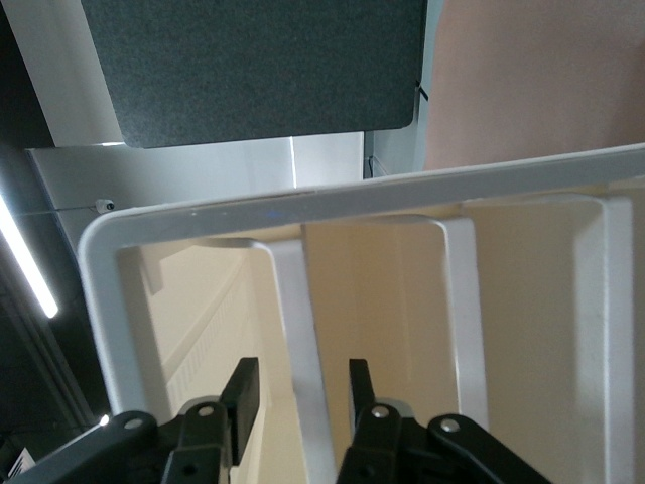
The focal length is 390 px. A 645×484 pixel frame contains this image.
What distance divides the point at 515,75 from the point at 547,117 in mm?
65

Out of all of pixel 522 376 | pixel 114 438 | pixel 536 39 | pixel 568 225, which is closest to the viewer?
pixel 114 438

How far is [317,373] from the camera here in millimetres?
154

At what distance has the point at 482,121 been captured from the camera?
430 millimetres

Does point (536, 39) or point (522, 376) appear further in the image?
point (536, 39)

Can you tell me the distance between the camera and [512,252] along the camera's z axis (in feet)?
0.628

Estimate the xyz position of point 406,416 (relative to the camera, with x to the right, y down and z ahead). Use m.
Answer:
(0.025, 0.053, 0.122)

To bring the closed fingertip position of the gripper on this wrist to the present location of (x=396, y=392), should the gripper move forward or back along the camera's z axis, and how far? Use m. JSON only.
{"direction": "forward", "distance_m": 0.078}

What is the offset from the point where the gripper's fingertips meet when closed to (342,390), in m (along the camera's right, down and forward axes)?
(0.020, 0.019, 0.054)

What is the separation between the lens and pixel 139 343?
14.8 cm

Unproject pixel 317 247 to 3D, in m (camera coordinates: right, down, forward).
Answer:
(-0.005, 0.001, 0.255)

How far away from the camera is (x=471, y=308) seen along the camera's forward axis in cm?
15.7

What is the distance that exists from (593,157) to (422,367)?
0.129m

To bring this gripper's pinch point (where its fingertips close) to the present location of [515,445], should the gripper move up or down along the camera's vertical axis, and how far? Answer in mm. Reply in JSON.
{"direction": "down", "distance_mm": 43}

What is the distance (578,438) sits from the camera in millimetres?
191

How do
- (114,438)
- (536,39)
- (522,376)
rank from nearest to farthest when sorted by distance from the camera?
1. (114,438)
2. (522,376)
3. (536,39)

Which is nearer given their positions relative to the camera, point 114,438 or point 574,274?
point 114,438

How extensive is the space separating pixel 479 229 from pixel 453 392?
0.252 feet

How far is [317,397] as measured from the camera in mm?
156

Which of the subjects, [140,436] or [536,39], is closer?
[140,436]

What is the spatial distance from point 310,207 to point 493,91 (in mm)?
350

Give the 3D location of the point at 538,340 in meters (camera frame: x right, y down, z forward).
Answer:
(0.108, 0.048, 0.197)

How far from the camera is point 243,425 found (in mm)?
137

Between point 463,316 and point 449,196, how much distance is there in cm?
5.0

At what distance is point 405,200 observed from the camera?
0.140 meters

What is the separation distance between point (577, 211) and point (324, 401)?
0.138 metres

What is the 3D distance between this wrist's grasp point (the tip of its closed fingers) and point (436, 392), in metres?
0.073
